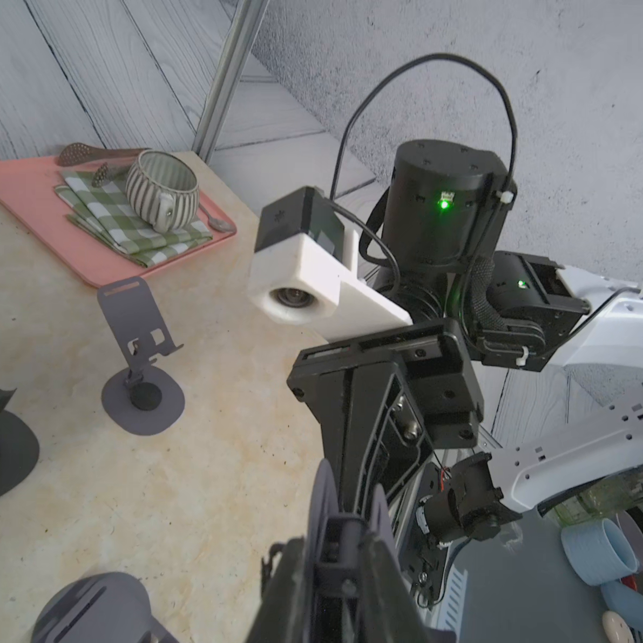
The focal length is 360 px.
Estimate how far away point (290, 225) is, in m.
0.134
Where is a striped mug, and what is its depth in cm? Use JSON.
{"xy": [163, 181], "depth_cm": 55.3}
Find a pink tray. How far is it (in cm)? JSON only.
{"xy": [19, 181], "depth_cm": 47.5}
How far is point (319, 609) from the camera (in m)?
0.077
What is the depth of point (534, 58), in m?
0.511
